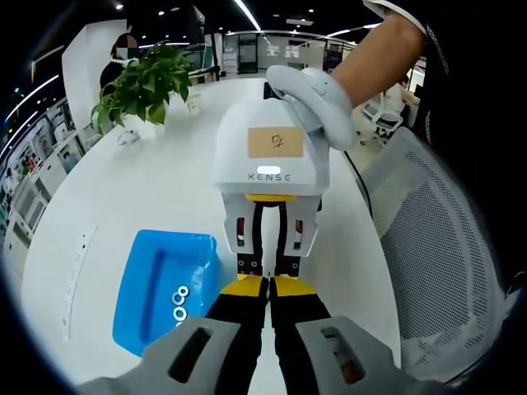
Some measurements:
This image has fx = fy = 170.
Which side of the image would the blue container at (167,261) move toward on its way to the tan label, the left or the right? right
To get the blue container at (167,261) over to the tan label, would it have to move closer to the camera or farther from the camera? closer
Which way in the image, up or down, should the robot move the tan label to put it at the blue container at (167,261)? down
